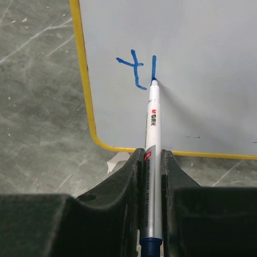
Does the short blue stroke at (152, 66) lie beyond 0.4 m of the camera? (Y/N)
N
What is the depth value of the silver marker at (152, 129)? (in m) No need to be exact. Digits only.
0.15
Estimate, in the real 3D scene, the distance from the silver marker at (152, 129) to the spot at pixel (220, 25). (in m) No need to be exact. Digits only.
0.09
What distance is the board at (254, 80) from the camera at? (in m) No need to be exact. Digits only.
0.18
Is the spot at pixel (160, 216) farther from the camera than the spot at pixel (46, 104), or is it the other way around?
spot at pixel (46, 104)
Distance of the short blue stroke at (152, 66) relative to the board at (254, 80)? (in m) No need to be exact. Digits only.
0.09
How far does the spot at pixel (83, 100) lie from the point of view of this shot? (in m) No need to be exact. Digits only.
0.30
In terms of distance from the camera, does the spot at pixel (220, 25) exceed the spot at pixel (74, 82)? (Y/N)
N
